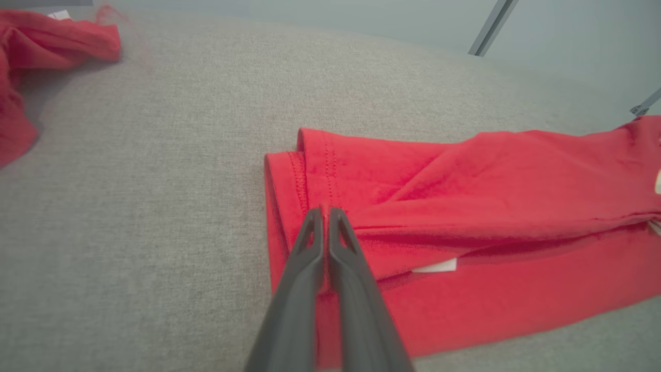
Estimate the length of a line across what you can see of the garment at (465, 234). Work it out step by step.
Real size ≈ 12.3 cm
Opposite edges: (462, 142), (470, 345)
Apparent size = √((470 − 462)² + (345 − 142)²) = 203 px
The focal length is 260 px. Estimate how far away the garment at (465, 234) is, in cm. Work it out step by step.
Depth = focal length × real size ÷ apparent size = 260 × 12.3 ÷ 203 = 15.8 cm
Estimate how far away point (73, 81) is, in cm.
17.6
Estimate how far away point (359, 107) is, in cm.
21.9
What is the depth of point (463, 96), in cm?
27.4
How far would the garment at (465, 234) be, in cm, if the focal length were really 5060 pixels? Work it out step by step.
Depth = focal length × real size ÷ apparent size = 5060 × 12.3 ÷ 203 = 306.6 cm
